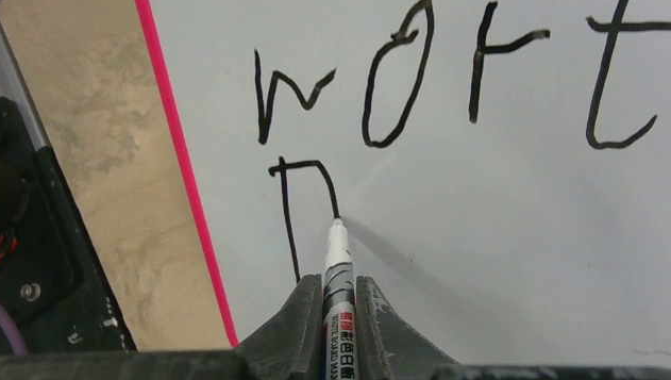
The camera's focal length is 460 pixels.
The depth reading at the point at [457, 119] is 16.3 cm.
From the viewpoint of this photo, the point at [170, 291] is 32.6 cm away.
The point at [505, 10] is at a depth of 13.9 cm.
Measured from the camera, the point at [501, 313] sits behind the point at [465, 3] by 6.7 cm.
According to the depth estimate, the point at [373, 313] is 10.3 cm from the camera.
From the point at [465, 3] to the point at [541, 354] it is 16.6 cm.
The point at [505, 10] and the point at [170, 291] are 28.1 cm apart.
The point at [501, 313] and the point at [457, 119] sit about 9.9 cm from each other.
